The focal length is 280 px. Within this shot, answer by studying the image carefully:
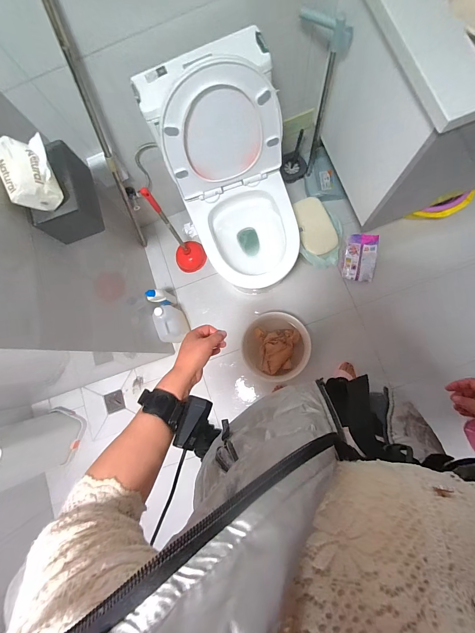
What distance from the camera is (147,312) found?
1282mm

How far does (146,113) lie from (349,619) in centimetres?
98.6

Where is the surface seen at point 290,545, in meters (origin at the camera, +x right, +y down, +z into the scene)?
(0.024, 0.102, 0.126)

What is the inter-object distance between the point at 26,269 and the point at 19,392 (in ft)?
2.074

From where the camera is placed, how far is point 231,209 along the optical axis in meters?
1.145

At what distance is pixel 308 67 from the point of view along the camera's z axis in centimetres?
99.3

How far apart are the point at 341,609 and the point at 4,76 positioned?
115.2 cm

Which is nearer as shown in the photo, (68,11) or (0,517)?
(68,11)

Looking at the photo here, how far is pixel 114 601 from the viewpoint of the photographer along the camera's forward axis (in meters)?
0.111

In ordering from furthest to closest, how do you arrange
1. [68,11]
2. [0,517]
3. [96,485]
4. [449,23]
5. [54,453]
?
[54,453] > [0,517] > [68,11] > [449,23] > [96,485]

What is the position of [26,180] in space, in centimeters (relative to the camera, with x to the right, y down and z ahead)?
(-44.9, -29.0, 60.0)

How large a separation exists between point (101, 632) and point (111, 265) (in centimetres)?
146.1

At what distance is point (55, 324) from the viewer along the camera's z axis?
1228 millimetres

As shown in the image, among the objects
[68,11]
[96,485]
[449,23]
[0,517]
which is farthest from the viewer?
[0,517]

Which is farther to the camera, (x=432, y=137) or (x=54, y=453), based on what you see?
(x=54, y=453)

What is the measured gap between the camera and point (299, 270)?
142.0 cm

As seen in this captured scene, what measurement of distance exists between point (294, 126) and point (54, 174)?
3.179 ft

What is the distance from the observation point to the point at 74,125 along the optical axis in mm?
893

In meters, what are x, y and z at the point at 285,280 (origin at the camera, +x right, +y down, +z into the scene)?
(0.244, -0.181, 1.428)

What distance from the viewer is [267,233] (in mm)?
1220

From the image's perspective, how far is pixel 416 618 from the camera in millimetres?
143

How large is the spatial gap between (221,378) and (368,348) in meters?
0.720

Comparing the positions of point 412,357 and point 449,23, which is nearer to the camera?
point 449,23
